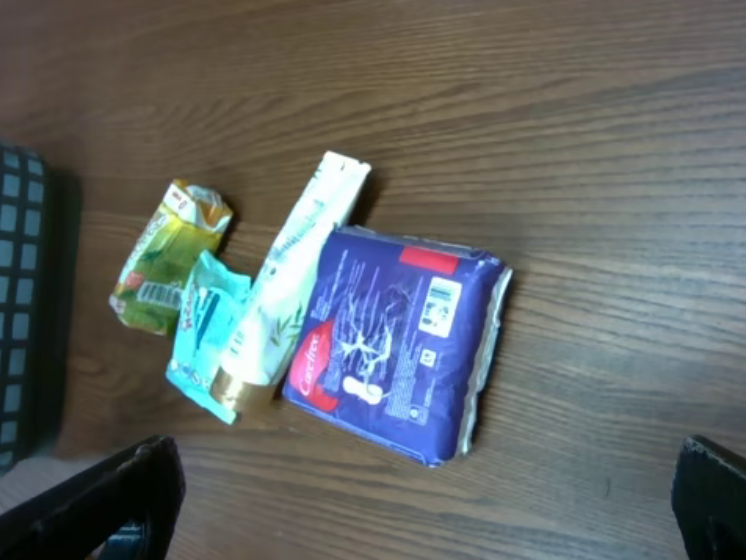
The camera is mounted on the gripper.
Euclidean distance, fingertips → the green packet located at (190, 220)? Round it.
16 inches
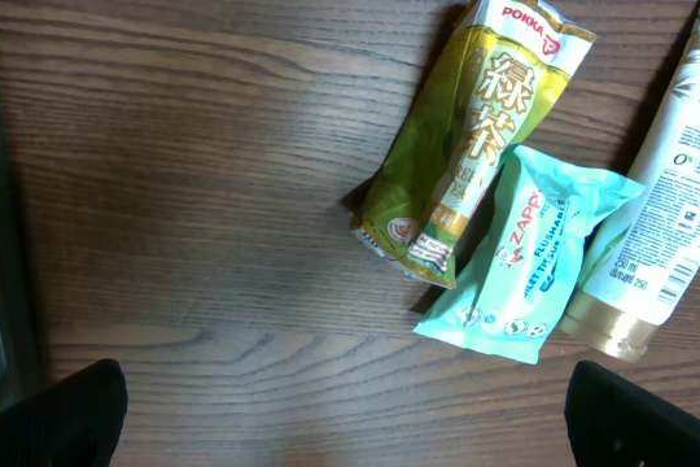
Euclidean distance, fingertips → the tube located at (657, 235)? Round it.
8 inches
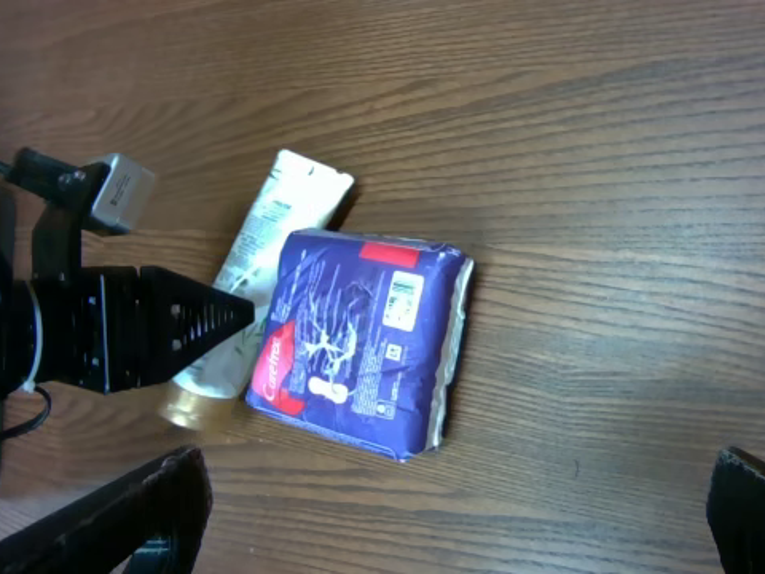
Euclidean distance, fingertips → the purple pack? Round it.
9 inches
